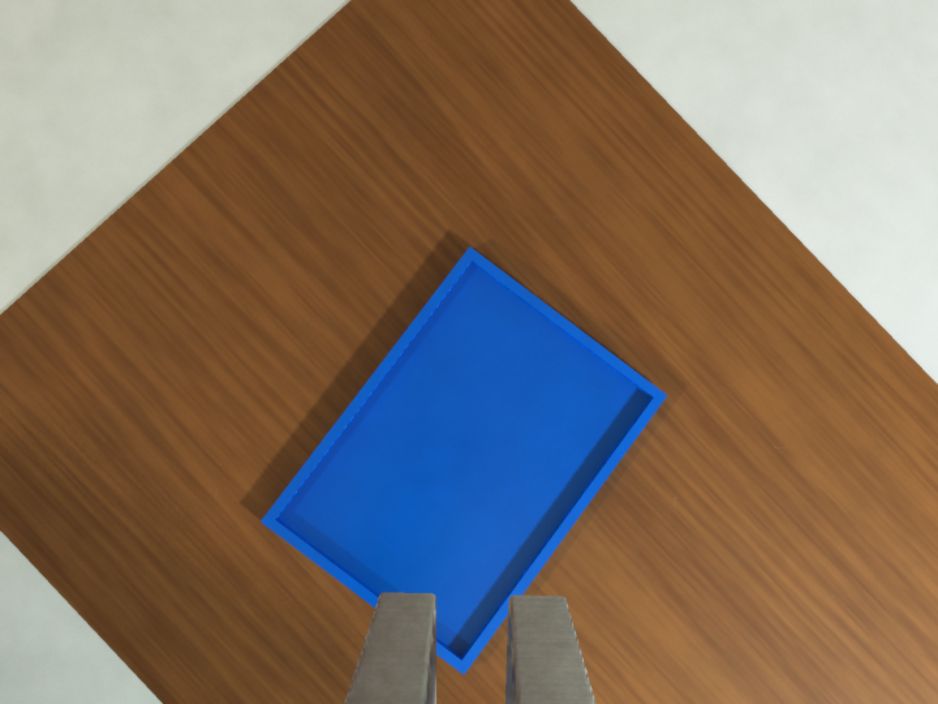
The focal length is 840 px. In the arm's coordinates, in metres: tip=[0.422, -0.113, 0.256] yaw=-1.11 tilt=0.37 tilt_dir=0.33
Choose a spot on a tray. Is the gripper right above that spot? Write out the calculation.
Tray: at (465, 455)
Going straight down, the gripper lands at: (445, 477)
Error right in the picture ~ 0.010 m
Error up in the picture ~ 0.012 m
Picture right, in the arm's axes = (cos(yaw), sin(yaw)) = (cos(-1.11), sin(-1.11)) = (0.445, -0.896)
Picture up, in the arm's axes = (-sin(yaw), cos(yaw)) = (0.896, 0.445)
Move = error right * picture right + error up * picture up = 0.010 * (0.445, -0.896) + 0.012 * (0.896, 0.445) = (0.015, -0.004) m
Target = tip + move = (0.422, -0.113) + (0.015, -0.004) = (0.437, -0.117) m
Length of the move = sqrt(0.015**2 + (-0.004)**2) = 0.016 m
Lined up (within 0.02 m)? 0.016 < 0.02, so yes
